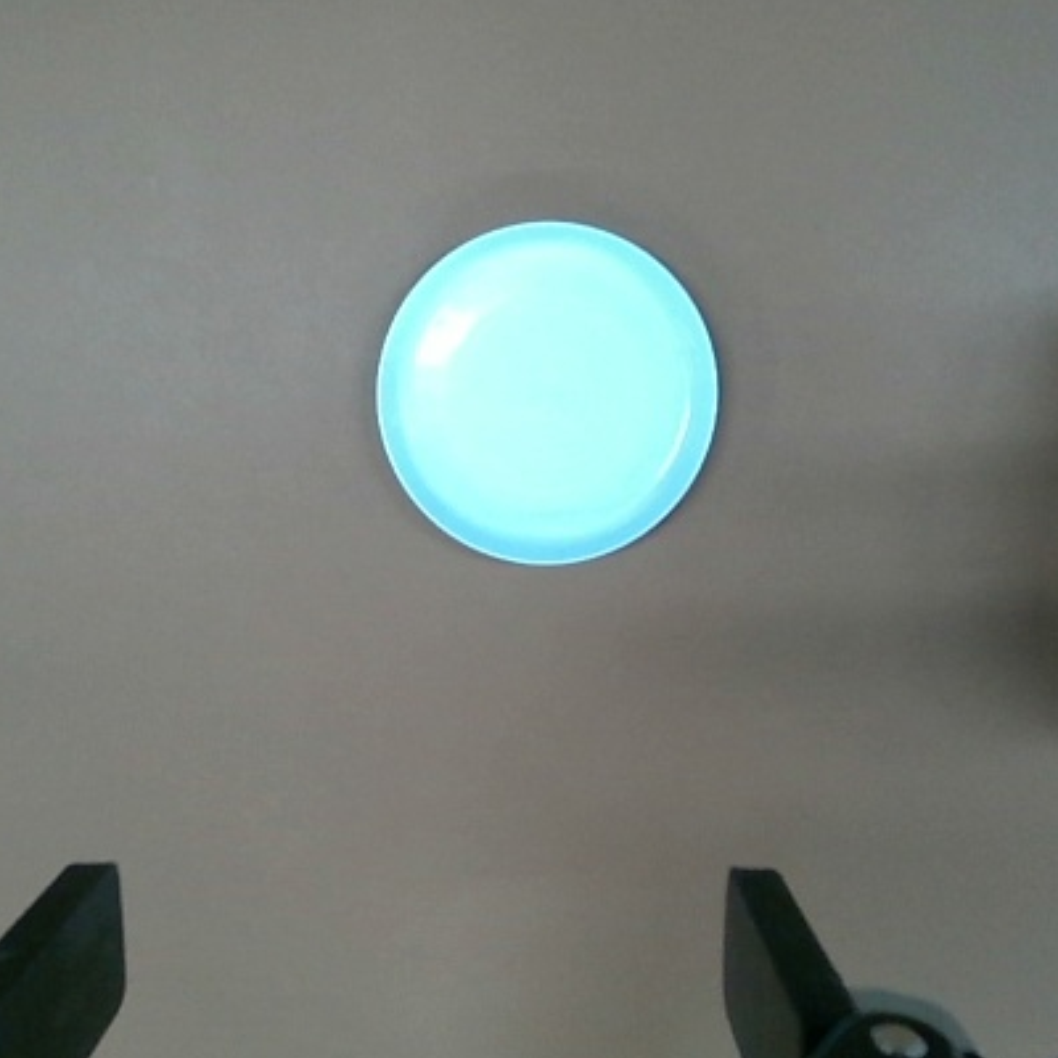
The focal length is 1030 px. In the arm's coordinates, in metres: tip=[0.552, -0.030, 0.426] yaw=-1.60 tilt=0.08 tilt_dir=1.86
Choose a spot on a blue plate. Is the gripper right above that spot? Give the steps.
Blue plate: pixel (546, 366)
Where the gripper would land: (528, 563)
Error right in the picture ≈ 0.012 m
Error up in the picture ≈ 0.108 m
Picture right, in the arm's axes = (cos(yaw), sin(yaw)) = (cos(-1.60), sin(-1.60)) = (-0.029, -1.000)
Picture up, in the arm's axes = (-sin(yaw), cos(yaw)) = (1.000, -0.029)
Move = error right × picture right + error up × picture up = 0.012 × (-0.029, -1.000) + 0.108 × (1.000, -0.029) = (0.108, -0.015) m
Target = tip + move = (0.552, -0.030) + (0.108, -0.015) = (0.660, -0.045) m
Distance to move = √(0.108² + (-0.015)²) = 0.109 m
Lined up (within 0.02 m)? 0.109 ≥ 0.02, so no
